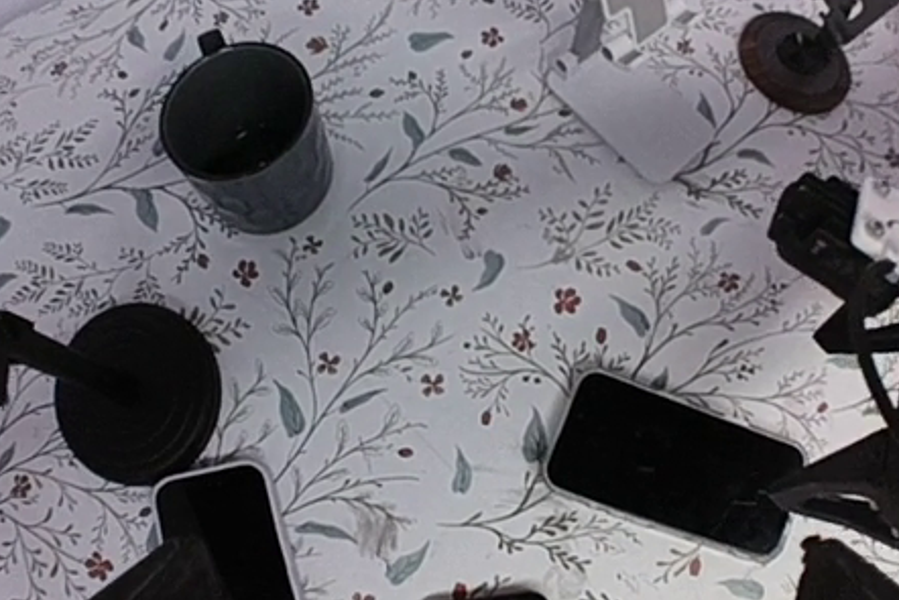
**Question:** If your eyes travel down the frame, which of the dark phone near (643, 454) or the dark mug is the final one they meet?
**Answer:** the dark phone

**Question:** If the camera turned away from the dark mug by mistake, from which edge of the view would the dark mug leave, left or right?
**Answer:** left

**Question:** Treating the picture as a map oriented with north at the top, which is further south: the dark mug or the dark phone?
**Answer:** the dark phone

**Question:** A list of the two items meant to run from right to left was accidentally written left to right. Which item heads that mistaken list, the dark phone or the dark mug?
**Answer:** the dark mug

**Question:** Which way should the gripper move sideways to back away from the dark phone, left or right, from the camera's view?
**Answer:** left

